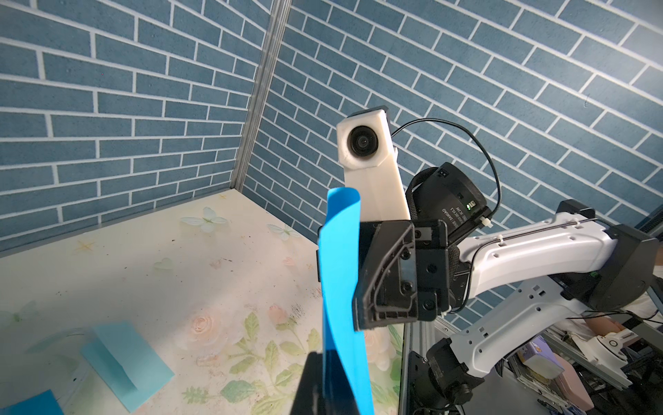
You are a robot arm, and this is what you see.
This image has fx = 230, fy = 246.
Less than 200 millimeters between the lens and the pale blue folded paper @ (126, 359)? No
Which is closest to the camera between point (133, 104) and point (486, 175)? Point (133, 104)
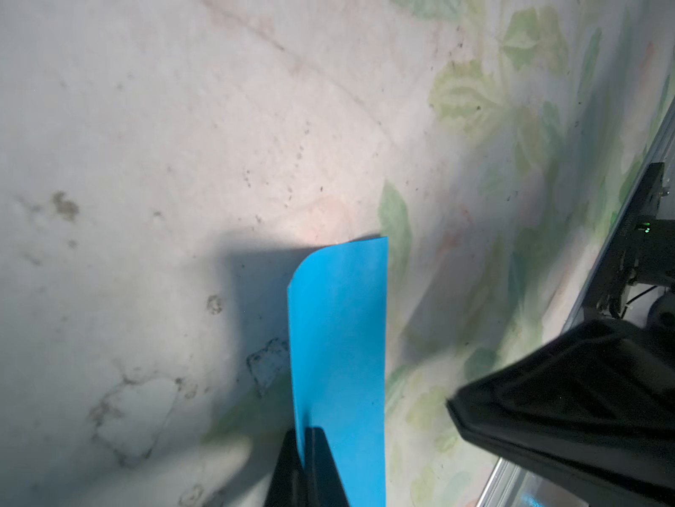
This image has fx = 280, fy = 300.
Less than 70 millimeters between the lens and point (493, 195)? No
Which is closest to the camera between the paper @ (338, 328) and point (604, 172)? The paper @ (338, 328)
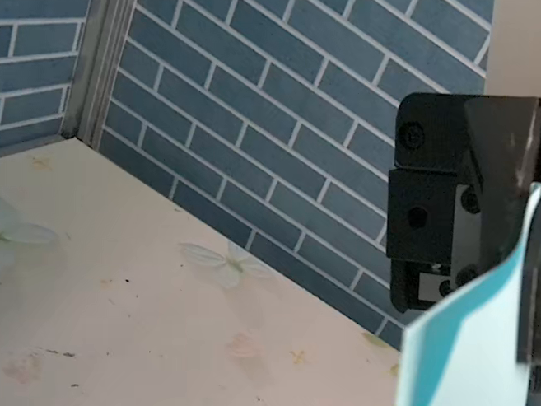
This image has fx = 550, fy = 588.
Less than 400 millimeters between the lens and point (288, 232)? No
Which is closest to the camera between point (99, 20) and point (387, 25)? Point (387, 25)
